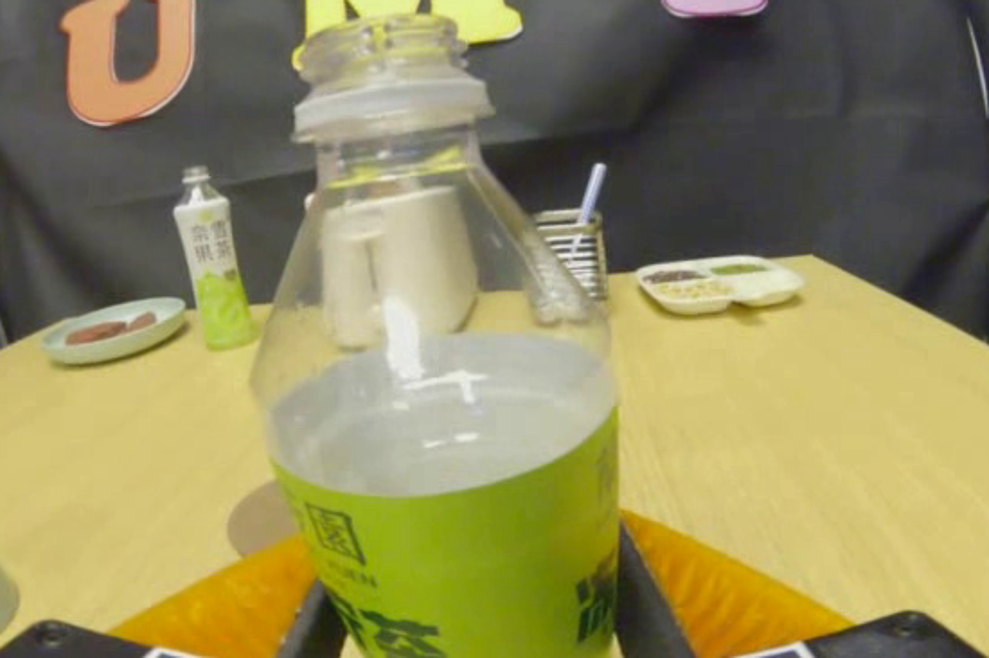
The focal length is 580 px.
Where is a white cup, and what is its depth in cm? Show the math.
Position in the image: (400, 261)
Endpoints: (324, 280), (471, 253)
Apparent span = sqrt((471 - 324)^2 + (280 - 253)^2) = 149 px
True span ≈ 2.4 cm
Depth = focal length * true span / apparent span = 580 * 2.4 / 149 = 9.3 cm
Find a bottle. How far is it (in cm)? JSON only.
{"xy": [432, 369], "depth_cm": 8.6}
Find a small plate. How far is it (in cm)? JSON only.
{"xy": [694, 288], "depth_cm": 52.9}
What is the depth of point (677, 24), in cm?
65.7
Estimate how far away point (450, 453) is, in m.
0.083
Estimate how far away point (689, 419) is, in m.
0.321
